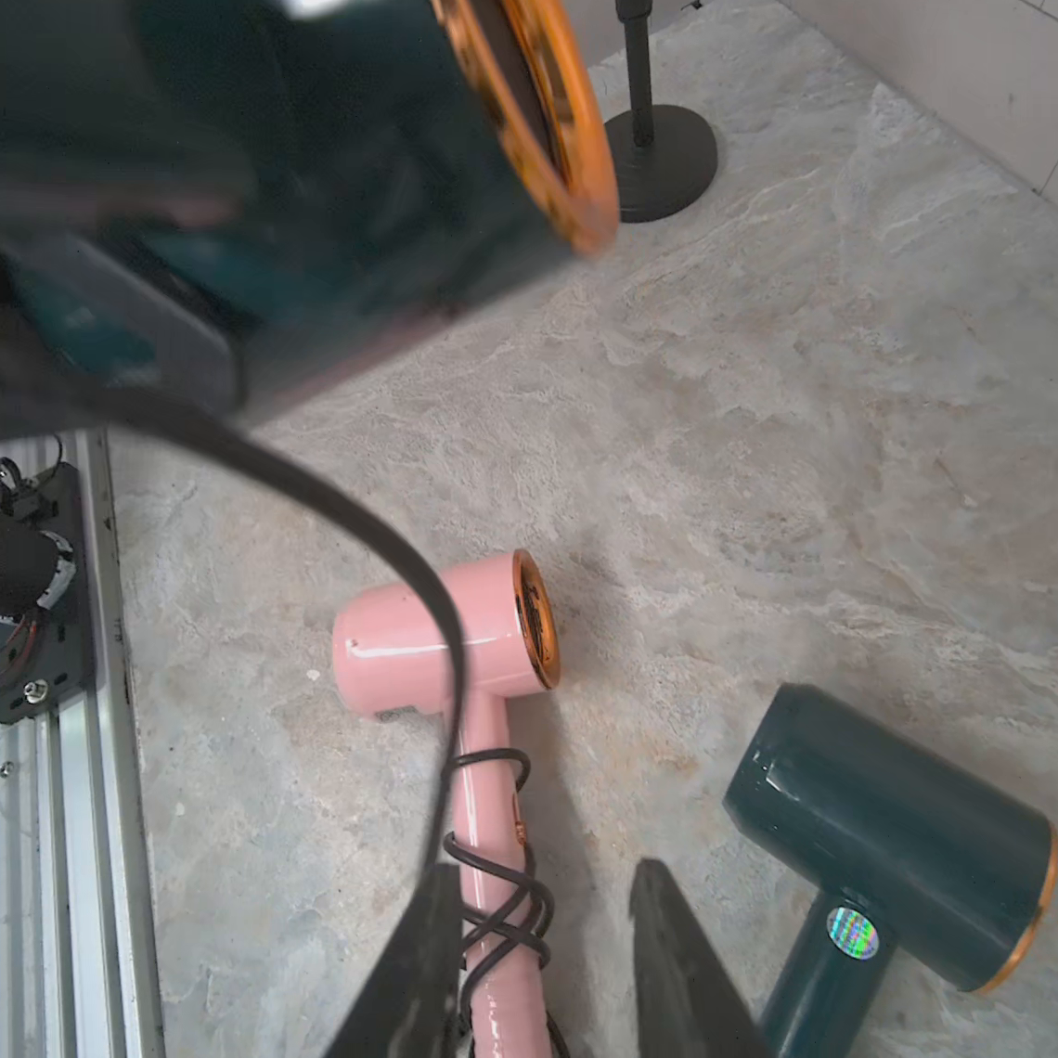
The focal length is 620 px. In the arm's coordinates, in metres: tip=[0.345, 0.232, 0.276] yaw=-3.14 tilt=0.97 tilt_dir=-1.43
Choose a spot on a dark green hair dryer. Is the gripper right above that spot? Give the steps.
Dark green hair dryer: at (926, 855)
Spot straight below the gripper: (644, 895)
Offset right in the picture: about 0.116 m
Offset up in the picture: about 0.014 m
Picture right, in the arm's axes = (cos(yaw), sin(yaw)) = (cos(-3.14), sin(-3.14)) = (-1.000, -0.002)
Picture up, in the arm's axes = (-sin(yaw), cos(yaw)) = (0.002, -1.000)
Move = offset right * picture right + offset up * picture up = 0.116 * (-1.000, -0.002) + 0.014 * (0.002, -1.000) = (-0.116, -0.014) m
Target = tip + move = (0.345, 0.232) + (-0.116, -0.014) = (0.229, 0.218) m
Length of the move = sqrt((-0.116)^2 + (-0.014)^2) = 0.117 m
Lined up (within 0.02 m)? 0.117 >= 0.02, so no
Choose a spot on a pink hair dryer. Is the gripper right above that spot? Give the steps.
Pink hair dryer: at (388, 657)
Spot straight below the gripper: (644, 895)
Offset right in the picture: about -0.124 m
Offset up in the picture: about 0.101 m
Picture right, in the arm's axes = (cos(yaw), sin(yaw)) = (cos(-3.14), sin(-3.14)) = (-1.000, -0.002)
Picture up, in the arm's axes = (-sin(yaw), cos(yaw)) = (0.002, -1.000)
Move = offset right * picture right + offset up * picture up = -0.124 * (-1.000, -0.002) + 0.101 * (0.002, -1.000) = (0.124, -0.101) m
Target = tip + move = (0.345, 0.232) + (0.124, -0.101) = (0.469, 0.131) m
Length of the move = sqrt(0.124^2 + (-0.101)^2) = 0.160 m
Lined up (within 0.02 m)? 0.160 >= 0.02, so no
